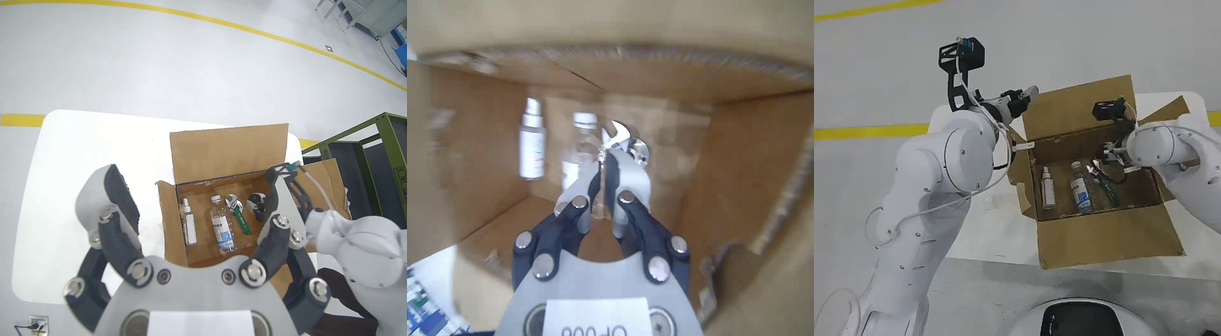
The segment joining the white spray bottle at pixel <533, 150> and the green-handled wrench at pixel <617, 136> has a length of 14.4 centimeters.
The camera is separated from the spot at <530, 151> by 25.3 centimeters.
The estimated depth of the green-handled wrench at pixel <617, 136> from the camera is 21.6 centimeters.
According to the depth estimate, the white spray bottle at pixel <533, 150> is 25.5 centimeters from the camera.
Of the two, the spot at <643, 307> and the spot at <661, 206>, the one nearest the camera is the spot at <643, 307>.
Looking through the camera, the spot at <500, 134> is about 22.5 centimeters away.
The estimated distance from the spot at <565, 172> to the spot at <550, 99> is 12.1 centimeters.
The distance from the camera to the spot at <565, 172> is 21.4 centimeters.
